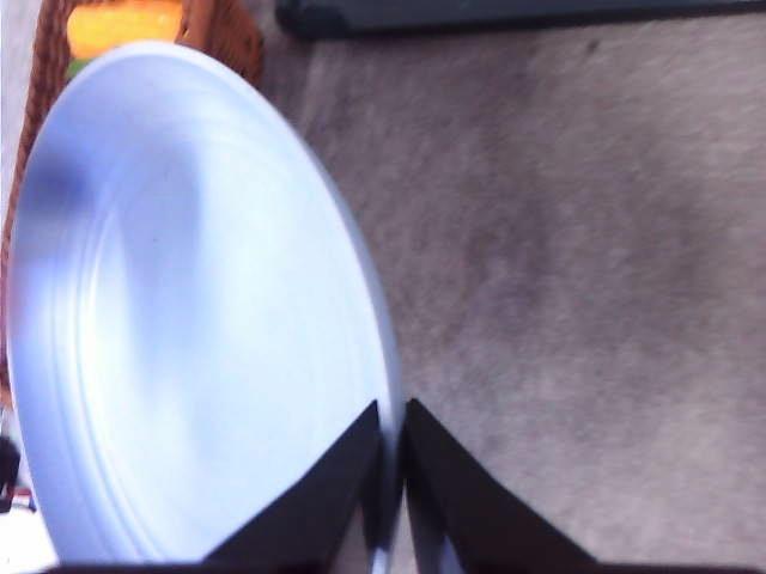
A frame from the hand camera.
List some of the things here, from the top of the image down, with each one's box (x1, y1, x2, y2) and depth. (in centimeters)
1. brown wicker basket: [0, 0, 262, 401], 27.7 cm
2. orange object: [67, 0, 182, 59], 32.3 cm

